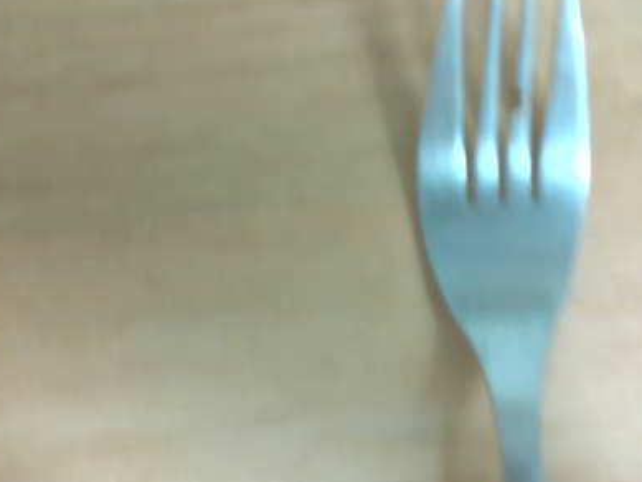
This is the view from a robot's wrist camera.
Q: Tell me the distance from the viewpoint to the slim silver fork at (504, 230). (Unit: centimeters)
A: 17.8
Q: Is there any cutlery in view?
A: Yes, there is.
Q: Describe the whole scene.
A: A silver metal fork lies on the right side of a tan, wood-like surface, with its tines pointing toward the top and both ends cut off by the frame. The left side of the surface is empty, and a soft shadow falls to the left of the fork. The picture is rather blurry.
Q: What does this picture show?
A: It shows a silver fork with four tines lying on a light brown surface.
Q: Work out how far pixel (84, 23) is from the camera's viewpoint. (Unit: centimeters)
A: 18.2
